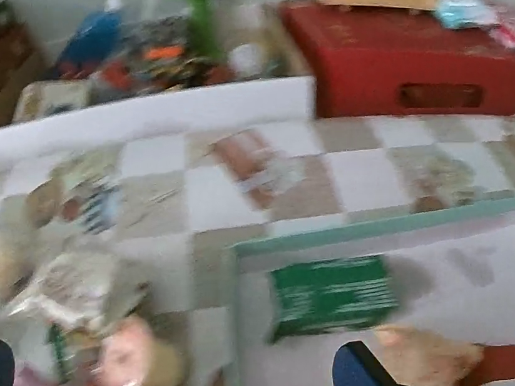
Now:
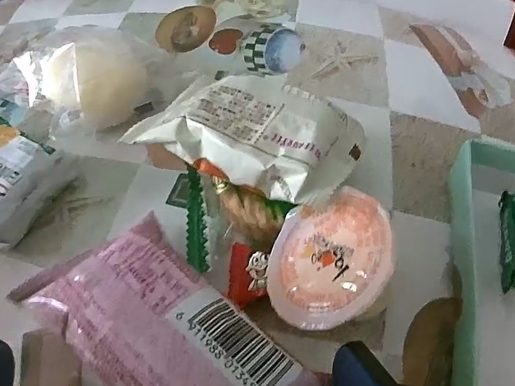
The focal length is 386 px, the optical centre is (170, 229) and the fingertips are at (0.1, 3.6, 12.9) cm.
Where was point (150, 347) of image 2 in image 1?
out of view
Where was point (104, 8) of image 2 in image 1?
out of view
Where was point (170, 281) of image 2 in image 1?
out of view
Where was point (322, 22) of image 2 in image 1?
[139, 171]
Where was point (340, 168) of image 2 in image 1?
[127, 303]
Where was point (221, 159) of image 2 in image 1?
[57, 316]
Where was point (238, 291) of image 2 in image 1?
out of view
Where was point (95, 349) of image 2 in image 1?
out of view
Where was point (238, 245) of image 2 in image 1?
[85, 360]
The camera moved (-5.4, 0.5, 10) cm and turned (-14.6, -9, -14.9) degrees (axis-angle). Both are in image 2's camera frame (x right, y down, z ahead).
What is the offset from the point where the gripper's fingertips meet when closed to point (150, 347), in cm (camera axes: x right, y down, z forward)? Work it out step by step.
Match in image 1: out of view, so can't triangulate
Depth by eye ≈ 10.8 cm
Right of the camera = (x - centre x) · depth / focal length = (150 - 170) · 10.8 / 386 = -0.6 cm
Down from the camera = (y - centre y) · depth / focal length = (347 - 229) · 10.8 / 386 = 3.3 cm
Offset = (right, down, depth) - fingertips = (-0.6, 3.3, 10.8) - (0.1, 3.6, 12.9) = (-0.7, -0.3, -2.1) cm
If I closed now, would that point be between the fingertips? yes
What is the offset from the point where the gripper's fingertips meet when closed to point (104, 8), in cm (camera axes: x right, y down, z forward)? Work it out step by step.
Match in image 1: out of view, so can't triangulate
Depth by eye ≈ 26.6 cm
Right of the camera ≈ -5.2 cm
Down from the camera ≈ -17.5 cm
Offset = (right, down, depth) - fingertips = (-5.2, -17.5, 26.6) - (0.1, 3.6, 12.9) = (-5.3, -21.1, 13.7) cm
If I closed now, would that point be between the fingertips? no
